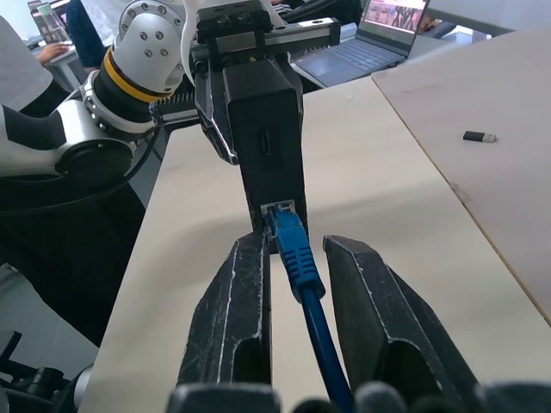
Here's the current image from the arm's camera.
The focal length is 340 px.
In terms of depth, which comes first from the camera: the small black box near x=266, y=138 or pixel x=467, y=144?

small black box near x=266, y=138

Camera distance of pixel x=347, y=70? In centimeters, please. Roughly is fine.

97

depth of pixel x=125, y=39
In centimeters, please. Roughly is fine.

23

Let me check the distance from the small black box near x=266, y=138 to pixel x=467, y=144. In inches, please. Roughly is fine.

16

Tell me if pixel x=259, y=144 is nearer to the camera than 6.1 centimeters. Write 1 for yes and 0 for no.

0

